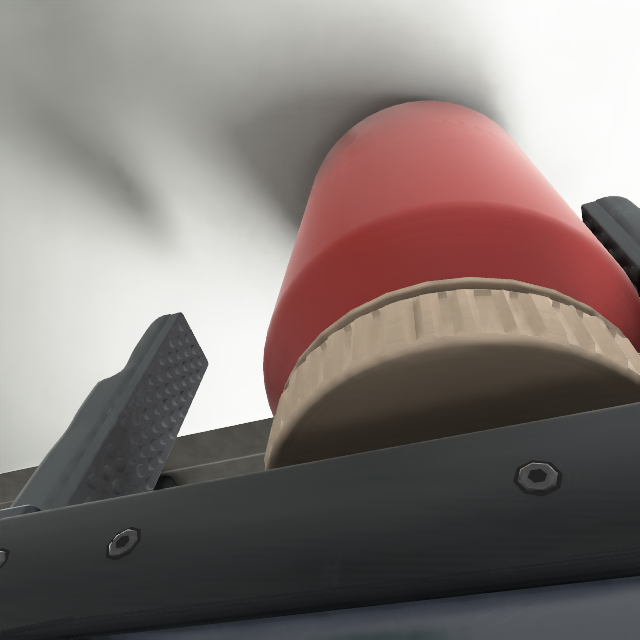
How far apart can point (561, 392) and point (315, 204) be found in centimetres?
8.2

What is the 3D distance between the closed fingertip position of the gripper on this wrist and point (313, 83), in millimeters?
73

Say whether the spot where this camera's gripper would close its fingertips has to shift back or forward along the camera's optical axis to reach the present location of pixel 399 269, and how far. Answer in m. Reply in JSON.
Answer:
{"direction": "back", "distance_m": 0.065}

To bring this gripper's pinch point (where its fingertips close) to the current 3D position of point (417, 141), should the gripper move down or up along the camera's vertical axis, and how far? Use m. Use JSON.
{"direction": "up", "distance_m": 0.034}

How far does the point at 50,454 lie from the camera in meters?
0.12

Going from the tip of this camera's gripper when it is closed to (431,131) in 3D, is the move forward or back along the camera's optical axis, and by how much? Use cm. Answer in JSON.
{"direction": "back", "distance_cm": 1.9}

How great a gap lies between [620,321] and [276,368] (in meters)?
0.06

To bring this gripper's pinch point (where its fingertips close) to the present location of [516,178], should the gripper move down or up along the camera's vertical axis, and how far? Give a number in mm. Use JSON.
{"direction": "up", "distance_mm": 20}

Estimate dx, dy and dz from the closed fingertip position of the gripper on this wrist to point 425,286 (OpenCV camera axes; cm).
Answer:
(0.1, 0.3, -7.3)

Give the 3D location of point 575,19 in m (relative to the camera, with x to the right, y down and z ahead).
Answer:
(0.074, -0.087, 0.161)

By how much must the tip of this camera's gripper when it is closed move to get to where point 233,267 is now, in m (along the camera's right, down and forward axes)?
(-0.048, -0.013, 0.058)

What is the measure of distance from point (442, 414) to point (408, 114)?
0.355 feet

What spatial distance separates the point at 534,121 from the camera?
0.18 meters

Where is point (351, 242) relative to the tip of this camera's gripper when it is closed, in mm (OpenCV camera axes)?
(-9, -6, -59)

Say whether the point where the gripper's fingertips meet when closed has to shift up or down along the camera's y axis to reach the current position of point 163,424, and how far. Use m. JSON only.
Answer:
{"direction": "down", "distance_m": 0.034}

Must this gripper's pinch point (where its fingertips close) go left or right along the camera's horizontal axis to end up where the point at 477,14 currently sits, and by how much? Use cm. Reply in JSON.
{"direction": "right", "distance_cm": 3.1}

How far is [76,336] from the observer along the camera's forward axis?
238mm

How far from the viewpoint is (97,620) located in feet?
0.20

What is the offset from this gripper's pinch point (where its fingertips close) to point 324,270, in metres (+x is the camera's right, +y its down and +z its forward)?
(-0.014, -0.001, -0.058)

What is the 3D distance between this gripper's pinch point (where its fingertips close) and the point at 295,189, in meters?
0.06
